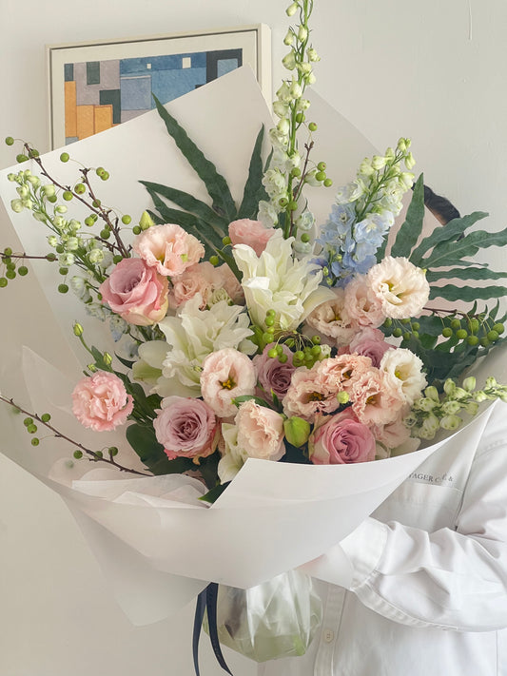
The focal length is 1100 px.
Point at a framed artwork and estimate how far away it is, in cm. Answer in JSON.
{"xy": [143, 75], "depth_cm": 166.5}
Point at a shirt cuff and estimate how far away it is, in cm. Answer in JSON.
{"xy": [364, 549], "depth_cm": 120.2}
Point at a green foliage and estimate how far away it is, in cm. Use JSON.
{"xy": [214, 186], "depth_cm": 133.3}
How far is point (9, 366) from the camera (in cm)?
133.2
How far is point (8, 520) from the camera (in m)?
1.899
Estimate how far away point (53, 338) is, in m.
1.346
